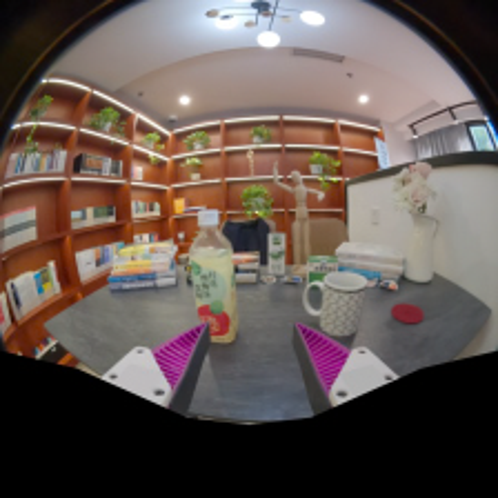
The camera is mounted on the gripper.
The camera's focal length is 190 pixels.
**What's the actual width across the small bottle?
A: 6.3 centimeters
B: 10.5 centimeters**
A: 6.3 centimeters

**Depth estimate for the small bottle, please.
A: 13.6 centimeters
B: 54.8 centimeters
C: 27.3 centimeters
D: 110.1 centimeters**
C: 27.3 centimeters

